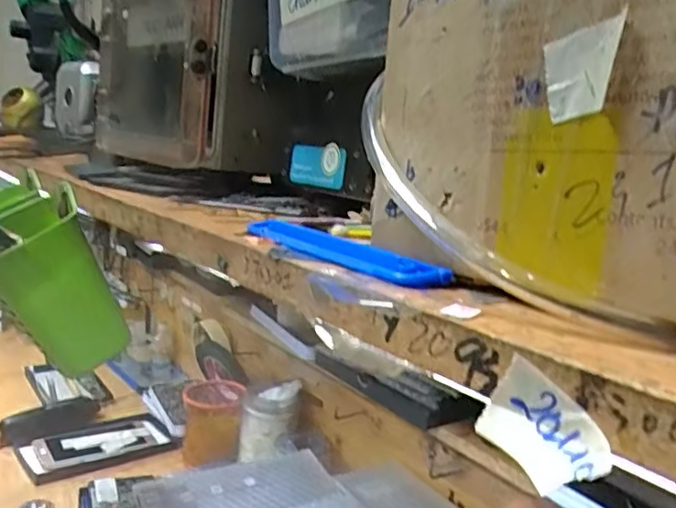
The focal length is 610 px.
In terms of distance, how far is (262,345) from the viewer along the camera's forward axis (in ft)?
2.971

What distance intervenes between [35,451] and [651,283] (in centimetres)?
83.2

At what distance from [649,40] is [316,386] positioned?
693mm

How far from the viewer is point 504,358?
0.158 m

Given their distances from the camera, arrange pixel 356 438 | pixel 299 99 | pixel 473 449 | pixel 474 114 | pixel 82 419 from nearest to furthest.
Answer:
pixel 474 114 < pixel 299 99 < pixel 473 449 < pixel 356 438 < pixel 82 419

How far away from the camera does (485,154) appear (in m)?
0.201

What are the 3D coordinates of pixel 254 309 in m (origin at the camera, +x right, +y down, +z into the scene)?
(-0.114, 0.075, 0.835)

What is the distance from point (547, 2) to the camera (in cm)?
17.8

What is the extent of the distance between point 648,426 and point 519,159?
0.089 meters

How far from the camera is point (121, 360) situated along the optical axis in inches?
43.42

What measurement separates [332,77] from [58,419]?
707 millimetres

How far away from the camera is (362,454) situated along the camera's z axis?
0.731 metres

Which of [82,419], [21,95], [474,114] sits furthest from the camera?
[21,95]

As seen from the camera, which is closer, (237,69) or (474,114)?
(474,114)

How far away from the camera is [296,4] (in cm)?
35.7

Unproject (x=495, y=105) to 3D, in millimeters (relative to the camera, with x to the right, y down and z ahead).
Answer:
(50, -47, 195)

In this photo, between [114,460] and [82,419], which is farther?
[82,419]

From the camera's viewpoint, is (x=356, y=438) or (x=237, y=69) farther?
(x=356, y=438)

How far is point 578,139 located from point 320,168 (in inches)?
9.89

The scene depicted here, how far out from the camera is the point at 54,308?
0.448m

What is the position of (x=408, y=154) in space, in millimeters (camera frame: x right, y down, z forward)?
(26, -37, 227)

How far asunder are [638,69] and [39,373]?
107.4 cm

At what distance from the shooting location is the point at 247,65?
43.3 centimetres
